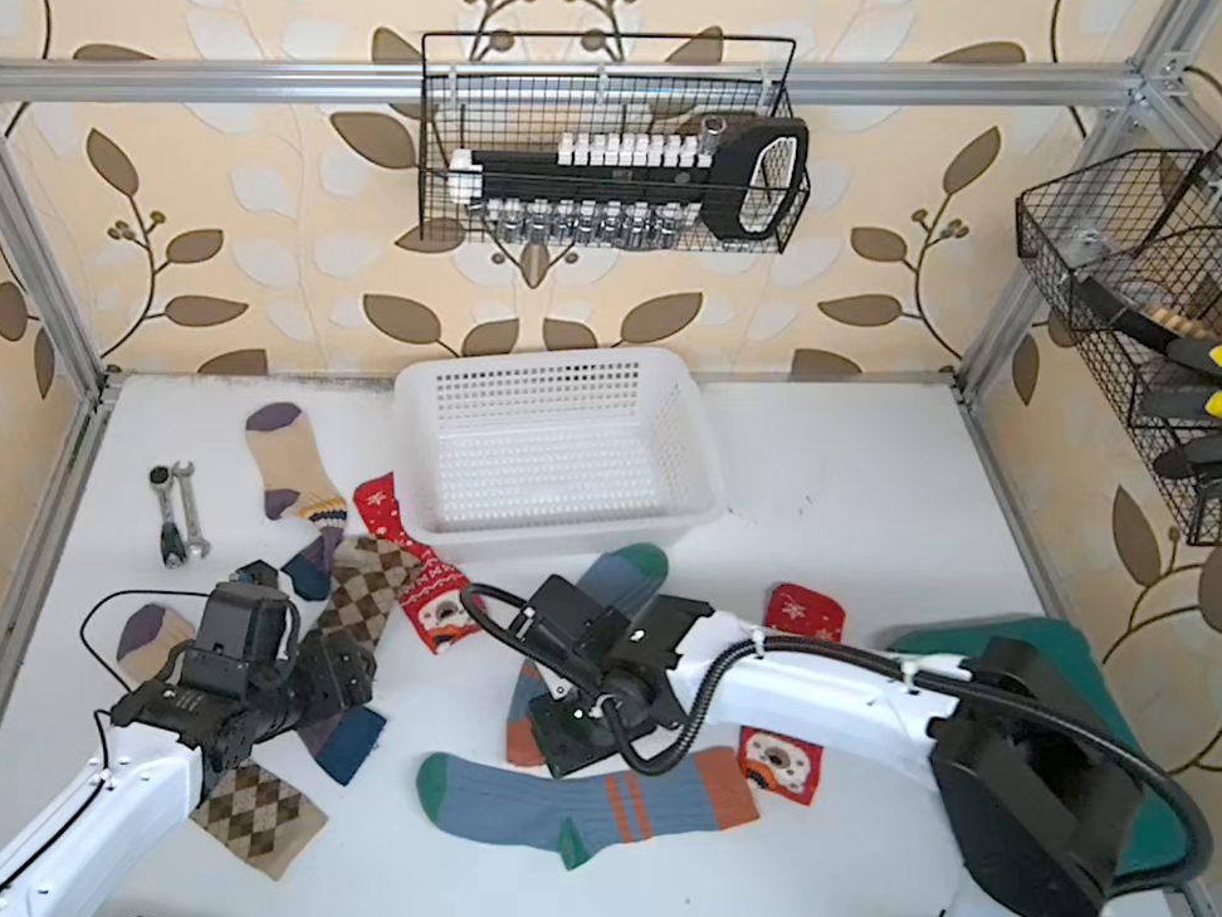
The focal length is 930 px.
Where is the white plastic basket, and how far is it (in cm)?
(498, 455), 115.2 cm
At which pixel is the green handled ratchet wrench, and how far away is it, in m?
(174, 547), 1.049 m
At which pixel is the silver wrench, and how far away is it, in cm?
(182, 472), 113.0 cm
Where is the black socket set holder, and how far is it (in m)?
(747, 176), 0.853 m
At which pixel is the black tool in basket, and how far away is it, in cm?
(1216, 459), 65.2 cm
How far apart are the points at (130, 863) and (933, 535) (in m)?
0.925
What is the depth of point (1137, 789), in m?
0.493
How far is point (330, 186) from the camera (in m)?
1.049
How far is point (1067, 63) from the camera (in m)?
0.932
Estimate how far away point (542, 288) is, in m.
1.163
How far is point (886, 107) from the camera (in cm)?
97.7
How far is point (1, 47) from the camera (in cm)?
93.1
